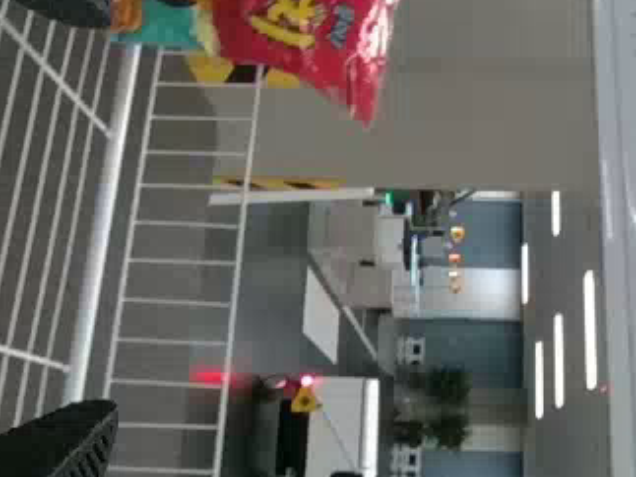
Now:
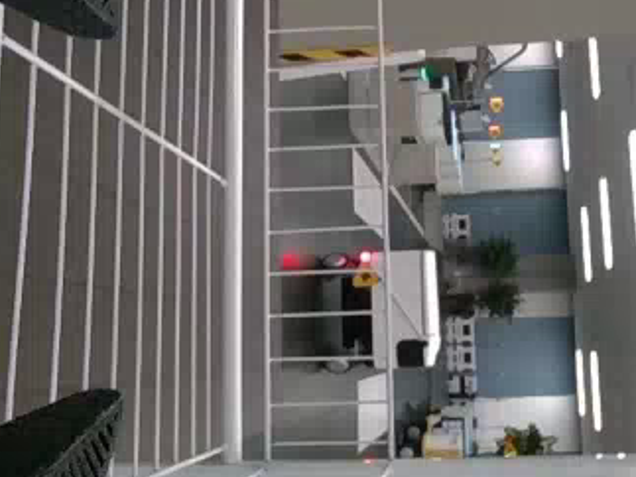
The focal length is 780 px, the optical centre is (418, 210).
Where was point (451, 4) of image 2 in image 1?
[399, 148]
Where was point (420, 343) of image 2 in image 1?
[354, 476]
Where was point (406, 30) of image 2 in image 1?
[355, 167]
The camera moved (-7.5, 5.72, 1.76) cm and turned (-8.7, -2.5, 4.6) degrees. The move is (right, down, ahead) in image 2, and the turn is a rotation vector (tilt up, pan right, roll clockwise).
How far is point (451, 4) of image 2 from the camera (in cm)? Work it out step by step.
Same point in image 1: (399, 148)
Lens distortion: small
Corrected for the turn = (399, 148) rotated by (8.7, 2.5, -4.6) degrees = (423, 27)
Parallax in x = 423 - 451 = -28 px
Pixels from centre = 423 - 418 = 5 px
Depth = (focal length * move right - pixels from centre * move ahead) / parallax = (780 * (-7.5) - 5 * 1.76) / (-28) = (-5850 - 8.8) / (-28) = -5858.8 / (-28) = 209.2 cm
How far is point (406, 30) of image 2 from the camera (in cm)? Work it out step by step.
Same point in image 1: (355, 167)
Lens distortion: small
Corrected for the turn = (355, 167) rotated by (8.7, 2.5, -4.6) degrees = (380, 51)
Parallax in x = 380 - 406 = -26 px
Pixels from centre = 380 - 418 = -38 px
Depth = (focal length * move right - pixels from centre * move ahead) / parallax = (780 * (-7.5) - (-38) * 1.76) / (-26) = (-5850 - (-66.88)) / (-26) = -5783.12 / (-26) = 222.4 cm
